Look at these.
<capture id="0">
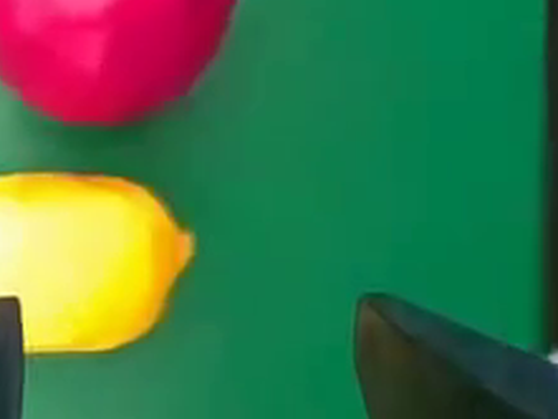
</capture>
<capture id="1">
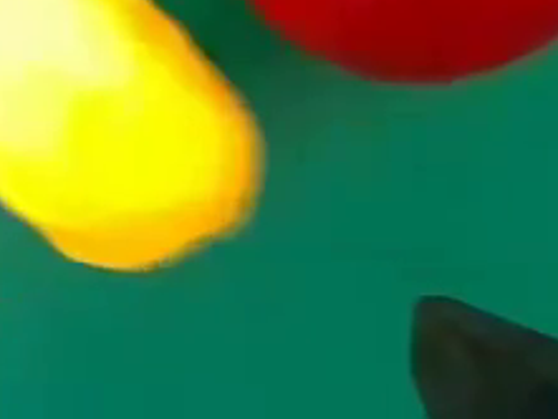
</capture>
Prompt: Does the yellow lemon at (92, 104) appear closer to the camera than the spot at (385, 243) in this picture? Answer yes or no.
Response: yes

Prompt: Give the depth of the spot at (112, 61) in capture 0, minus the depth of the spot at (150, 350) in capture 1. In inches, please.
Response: -1.3

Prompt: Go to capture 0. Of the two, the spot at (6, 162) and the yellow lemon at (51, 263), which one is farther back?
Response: spot at (6, 162)

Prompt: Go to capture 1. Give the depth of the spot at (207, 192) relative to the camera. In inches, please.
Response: 6.1

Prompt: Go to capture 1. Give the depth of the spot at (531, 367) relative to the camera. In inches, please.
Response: 3.4

